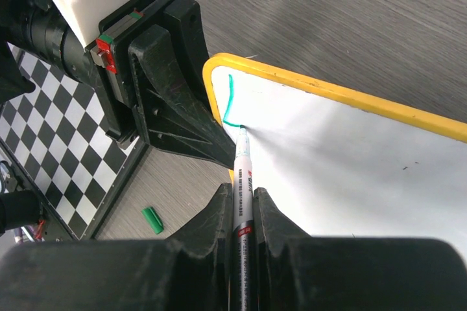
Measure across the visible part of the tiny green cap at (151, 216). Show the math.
True size: about 4.0 cm
Edge pixels: (146, 208), (161, 231)
Size in pixels = sqrt((161 - 146)^2 + (231 - 208)^2) = 27 px
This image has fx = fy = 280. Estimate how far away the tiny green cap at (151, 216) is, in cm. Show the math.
Depth = focal length * true size / size in pixels = 280 * 4.0 / 27 = 41.5 cm
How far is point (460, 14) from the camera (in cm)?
24.8
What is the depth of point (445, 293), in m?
0.030
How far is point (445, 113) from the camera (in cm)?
25.6
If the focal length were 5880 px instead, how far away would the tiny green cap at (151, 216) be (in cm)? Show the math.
Depth = focal length * true size / size in pixels = 5880 * 4.0 / 27 = 871.1 cm
